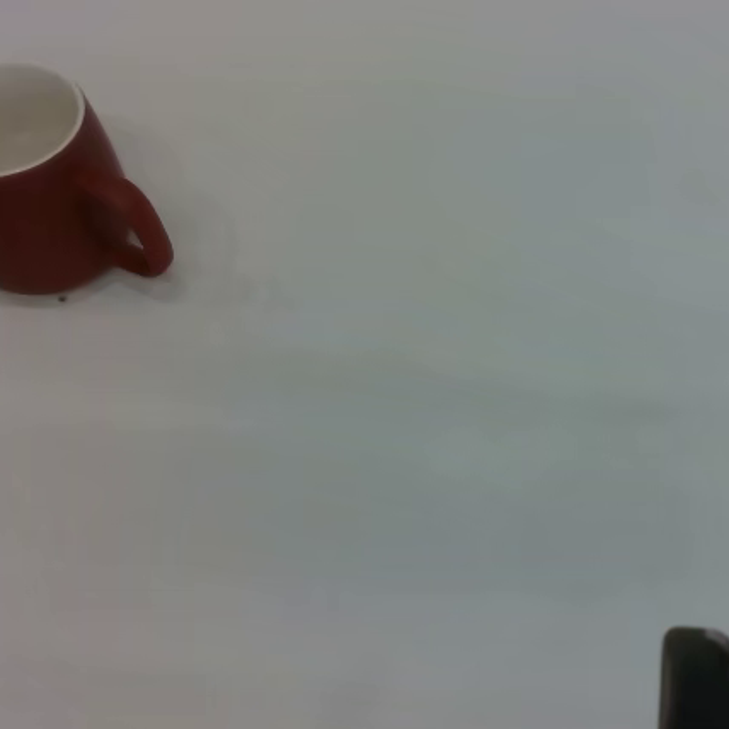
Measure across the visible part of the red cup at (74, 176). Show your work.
Physical span ≈ 10.2 cm
Edges: (74, 84), (74, 287)
Apparent span = 287 - 84 = 203 px
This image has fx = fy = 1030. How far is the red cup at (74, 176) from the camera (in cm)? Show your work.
Distance from the camera = focal length * physical span / apparent span = 1030 * 10.2 / 203 = 51.8 cm
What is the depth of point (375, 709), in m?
0.455
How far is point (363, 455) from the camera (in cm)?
51.8
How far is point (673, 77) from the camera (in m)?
0.673
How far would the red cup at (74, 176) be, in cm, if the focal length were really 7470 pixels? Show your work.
Distance from the camera = focal length * physical span / apparent span = 7470 * 10.2 / 203 = 375.3 cm
